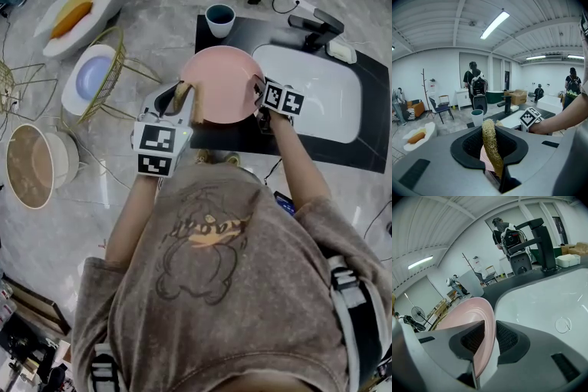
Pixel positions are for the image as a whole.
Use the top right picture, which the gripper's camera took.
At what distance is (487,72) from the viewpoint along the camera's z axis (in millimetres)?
3154

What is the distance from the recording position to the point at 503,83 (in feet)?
12.19

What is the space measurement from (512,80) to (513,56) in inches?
66.25

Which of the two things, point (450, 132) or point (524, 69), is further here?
point (524, 69)

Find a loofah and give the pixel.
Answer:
(489,143)

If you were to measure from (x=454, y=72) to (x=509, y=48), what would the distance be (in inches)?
119.71

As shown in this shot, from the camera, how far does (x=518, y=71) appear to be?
14.023 ft

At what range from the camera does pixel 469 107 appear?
2.41 metres

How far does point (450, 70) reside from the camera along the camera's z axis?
2044 millimetres

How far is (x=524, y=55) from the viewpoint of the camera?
2706mm

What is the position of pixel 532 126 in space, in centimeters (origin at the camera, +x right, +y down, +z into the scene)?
(19.1, 12.6, 21.5)

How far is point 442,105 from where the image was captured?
1572mm

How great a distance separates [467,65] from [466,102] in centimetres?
176.9

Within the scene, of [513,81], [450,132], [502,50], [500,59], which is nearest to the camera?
[450,132]

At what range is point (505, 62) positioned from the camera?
3628 millimetres

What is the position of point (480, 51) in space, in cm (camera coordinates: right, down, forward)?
(-47.1, -243.6, 255.5)

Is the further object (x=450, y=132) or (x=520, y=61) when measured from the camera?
(x=520, y=61)

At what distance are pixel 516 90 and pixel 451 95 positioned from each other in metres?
3.18
